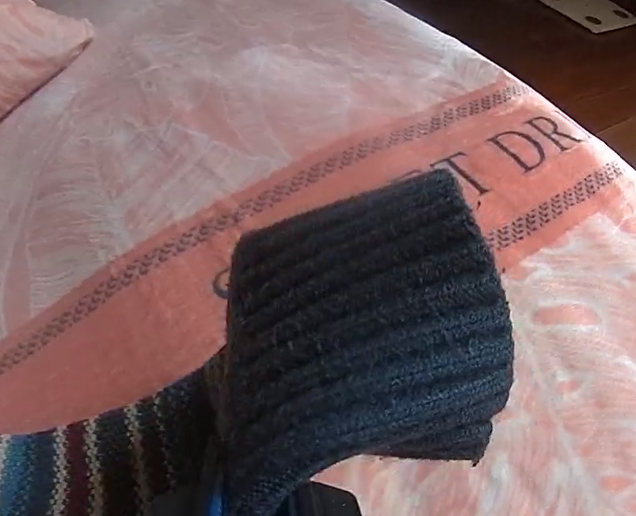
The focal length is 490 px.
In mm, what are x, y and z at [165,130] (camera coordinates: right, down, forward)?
(-120, -106, 371)

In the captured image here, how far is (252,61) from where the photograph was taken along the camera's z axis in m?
0.419

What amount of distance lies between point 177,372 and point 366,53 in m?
0.321

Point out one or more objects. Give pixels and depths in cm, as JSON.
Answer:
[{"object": "cuff", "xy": [372, 332], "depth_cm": 8.3}]

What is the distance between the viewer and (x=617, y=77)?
3.521 ft

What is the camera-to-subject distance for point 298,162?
324 millimetres

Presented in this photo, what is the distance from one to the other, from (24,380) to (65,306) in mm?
55

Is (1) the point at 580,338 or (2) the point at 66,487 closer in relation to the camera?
(2) the point at 66,487

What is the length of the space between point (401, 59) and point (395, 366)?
381 mm

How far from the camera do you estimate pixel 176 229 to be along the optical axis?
30.2 cm

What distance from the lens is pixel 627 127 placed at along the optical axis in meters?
0.957

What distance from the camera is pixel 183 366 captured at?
243 millimetres

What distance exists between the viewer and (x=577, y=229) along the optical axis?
27.2 centimetres

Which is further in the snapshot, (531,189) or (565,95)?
(565,95)

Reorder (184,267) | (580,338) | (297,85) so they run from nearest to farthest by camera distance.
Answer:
(580,338)
(184,267)
(297,85)

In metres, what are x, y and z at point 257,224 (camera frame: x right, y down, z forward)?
(-0.036, -0.021, 0.294)

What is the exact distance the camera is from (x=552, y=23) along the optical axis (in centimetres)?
124.6

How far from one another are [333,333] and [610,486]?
189 millimetres
